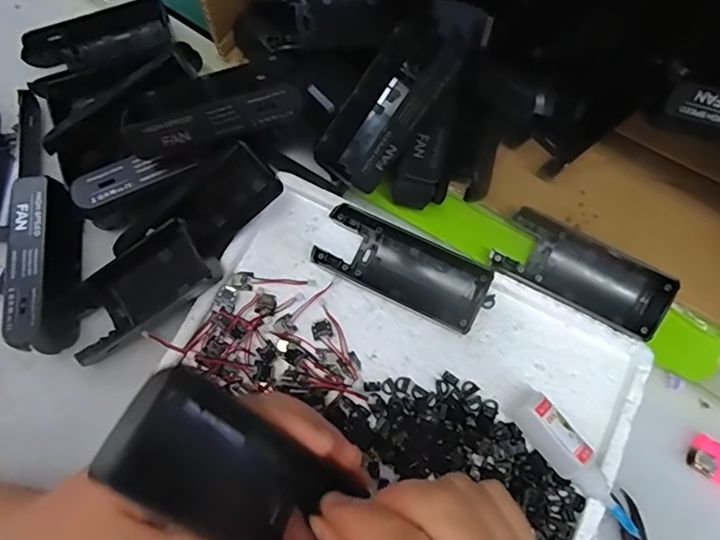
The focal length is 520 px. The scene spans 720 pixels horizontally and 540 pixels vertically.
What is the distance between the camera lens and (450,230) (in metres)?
0.363

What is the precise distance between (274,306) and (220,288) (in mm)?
37

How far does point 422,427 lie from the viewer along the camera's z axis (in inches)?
12.47

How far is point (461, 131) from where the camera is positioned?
332 millimetres

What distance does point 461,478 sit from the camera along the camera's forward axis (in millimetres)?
202

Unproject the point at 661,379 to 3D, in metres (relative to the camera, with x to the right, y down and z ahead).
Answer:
(0.198, 0.072, 0.349)

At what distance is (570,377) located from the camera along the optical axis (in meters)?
0.336

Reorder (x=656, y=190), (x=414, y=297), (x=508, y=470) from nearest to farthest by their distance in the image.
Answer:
(x=508, y=470), (x=414, y=297), (x=656, y=190)

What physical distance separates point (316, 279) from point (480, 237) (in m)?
0.117

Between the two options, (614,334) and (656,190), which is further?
(656,190)

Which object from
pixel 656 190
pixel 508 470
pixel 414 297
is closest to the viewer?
pixel 508 470

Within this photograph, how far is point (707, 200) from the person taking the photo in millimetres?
381

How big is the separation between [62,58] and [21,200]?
0.442 feet

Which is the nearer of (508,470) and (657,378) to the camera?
(508,470)

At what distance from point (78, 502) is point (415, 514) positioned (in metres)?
0.133

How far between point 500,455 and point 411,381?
6.7cm

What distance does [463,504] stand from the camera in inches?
7.24

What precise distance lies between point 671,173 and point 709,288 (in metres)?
0.089

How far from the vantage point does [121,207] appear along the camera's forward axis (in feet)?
1.094

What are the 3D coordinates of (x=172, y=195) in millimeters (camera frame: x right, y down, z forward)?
(-118, -47, 324)

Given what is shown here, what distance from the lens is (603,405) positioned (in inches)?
12.93

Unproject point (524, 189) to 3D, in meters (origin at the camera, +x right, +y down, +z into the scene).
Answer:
(0.116, -0.057, 0.370)

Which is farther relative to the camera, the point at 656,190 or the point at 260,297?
the point at 656,190
